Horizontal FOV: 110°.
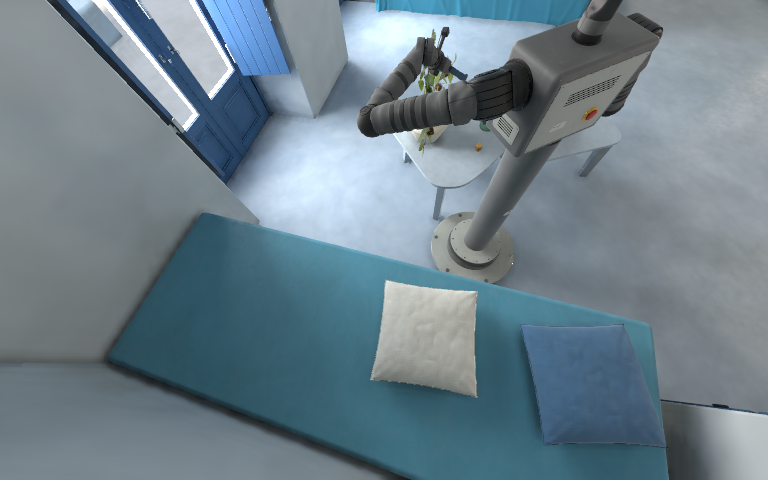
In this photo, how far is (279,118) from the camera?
2510 millimetres

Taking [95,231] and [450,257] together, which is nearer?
[95,231]

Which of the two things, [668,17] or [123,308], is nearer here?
[123,308]

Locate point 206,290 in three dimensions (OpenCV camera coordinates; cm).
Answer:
(-85.4, 24.3, 129.8)

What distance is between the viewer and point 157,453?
0.676 m

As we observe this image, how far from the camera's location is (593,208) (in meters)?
1.922

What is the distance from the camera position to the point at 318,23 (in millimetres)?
2182

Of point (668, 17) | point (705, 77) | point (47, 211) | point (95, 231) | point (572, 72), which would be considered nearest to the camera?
point (572, 72)

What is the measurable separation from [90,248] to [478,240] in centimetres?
177.6

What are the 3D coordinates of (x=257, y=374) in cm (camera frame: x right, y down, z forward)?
(-52.8, 56.2, 112.7)

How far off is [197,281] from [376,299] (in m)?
0.886

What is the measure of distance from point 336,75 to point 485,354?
2.765 m

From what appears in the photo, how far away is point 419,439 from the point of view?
1000mm

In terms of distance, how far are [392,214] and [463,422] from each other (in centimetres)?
133.8

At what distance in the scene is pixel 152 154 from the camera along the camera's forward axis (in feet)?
3.951

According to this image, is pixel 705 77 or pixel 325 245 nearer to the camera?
pixel 325 245

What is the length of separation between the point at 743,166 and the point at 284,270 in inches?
129.42

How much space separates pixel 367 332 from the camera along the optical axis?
117.2 centimetres

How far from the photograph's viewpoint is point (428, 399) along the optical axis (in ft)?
3.453

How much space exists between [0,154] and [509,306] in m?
1.813

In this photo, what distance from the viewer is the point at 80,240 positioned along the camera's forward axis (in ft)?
3.374

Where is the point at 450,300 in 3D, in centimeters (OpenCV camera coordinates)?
(26.9, 24.5, 109.1)

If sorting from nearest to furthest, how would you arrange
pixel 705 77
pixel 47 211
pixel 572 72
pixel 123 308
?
pixel 572 72 < pixel 47 211 < pixel 123 308 < pixel 705 77
